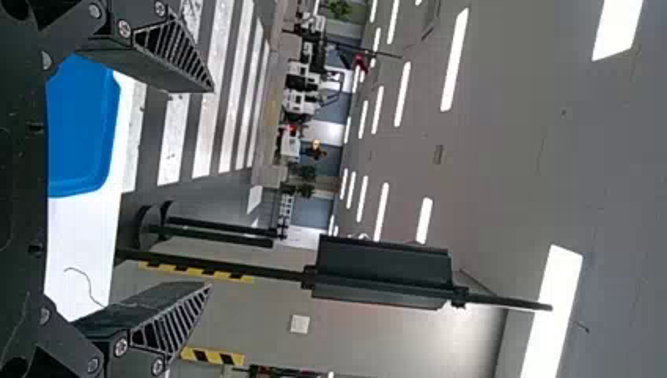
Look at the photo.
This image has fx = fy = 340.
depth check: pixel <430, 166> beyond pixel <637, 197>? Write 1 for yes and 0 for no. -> 1
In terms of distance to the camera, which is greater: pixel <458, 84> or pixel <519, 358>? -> That's pixel <458, 84>.
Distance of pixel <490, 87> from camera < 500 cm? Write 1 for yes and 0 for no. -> 1
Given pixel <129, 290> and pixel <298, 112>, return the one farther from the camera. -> Pixel <298, 112> is deeper.
